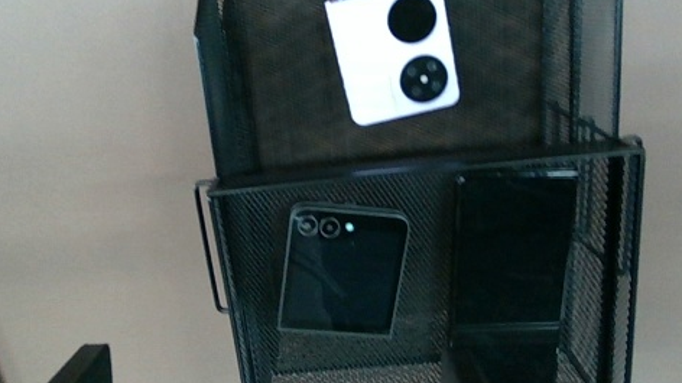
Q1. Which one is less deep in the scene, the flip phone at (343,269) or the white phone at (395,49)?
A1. The flip phone.

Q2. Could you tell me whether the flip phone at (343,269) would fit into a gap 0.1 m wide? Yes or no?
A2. Yes.

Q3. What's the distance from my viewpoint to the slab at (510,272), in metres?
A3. Roughly 0.346 m.

